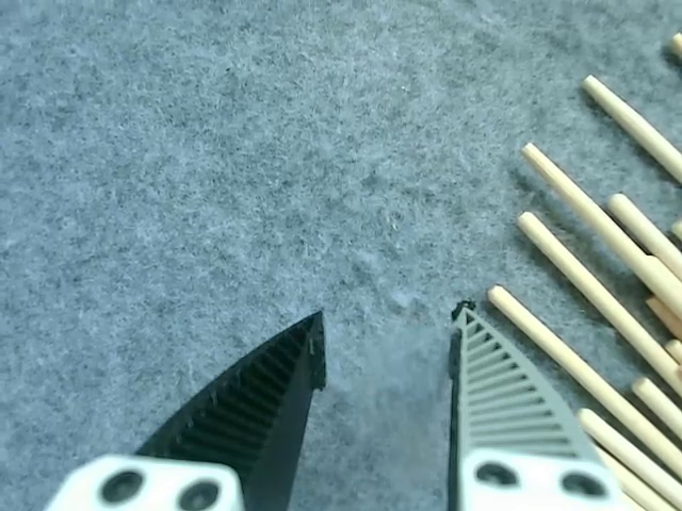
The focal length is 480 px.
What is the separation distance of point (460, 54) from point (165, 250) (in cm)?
11.6

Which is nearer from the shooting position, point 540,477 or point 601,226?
point 540,477

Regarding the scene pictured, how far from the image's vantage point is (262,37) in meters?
0.163

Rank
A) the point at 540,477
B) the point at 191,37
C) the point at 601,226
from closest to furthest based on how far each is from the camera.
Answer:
1. the point at 540,477
2. the point at 601,226
3. the point at 191,37

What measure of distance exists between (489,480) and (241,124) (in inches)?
5.13

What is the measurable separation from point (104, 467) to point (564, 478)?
6.9 cm

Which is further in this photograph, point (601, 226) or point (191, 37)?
point (191, 37)

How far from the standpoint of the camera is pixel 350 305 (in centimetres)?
15.2

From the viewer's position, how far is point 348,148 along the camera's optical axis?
0.516 ft

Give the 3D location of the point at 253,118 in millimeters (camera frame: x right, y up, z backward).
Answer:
(-29, 45, -161)

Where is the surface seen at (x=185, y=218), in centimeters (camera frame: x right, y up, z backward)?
(-5.1, 1.2, -16.0)

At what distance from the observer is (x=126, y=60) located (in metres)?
0.166

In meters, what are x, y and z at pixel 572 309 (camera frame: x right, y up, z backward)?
(0.071, -0.017, -0.148)

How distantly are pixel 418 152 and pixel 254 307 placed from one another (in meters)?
0.073

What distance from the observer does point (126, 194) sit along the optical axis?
162 millimetres

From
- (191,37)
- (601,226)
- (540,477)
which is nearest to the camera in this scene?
(540,477)

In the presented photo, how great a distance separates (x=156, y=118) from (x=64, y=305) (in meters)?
0.070

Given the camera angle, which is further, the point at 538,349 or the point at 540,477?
the point at 538,349

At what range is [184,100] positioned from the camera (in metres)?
0.163

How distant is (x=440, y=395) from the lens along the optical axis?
14.8cm

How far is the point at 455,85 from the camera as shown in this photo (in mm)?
156

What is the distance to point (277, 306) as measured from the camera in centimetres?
15.5

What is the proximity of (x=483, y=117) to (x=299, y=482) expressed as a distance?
5.03 inches
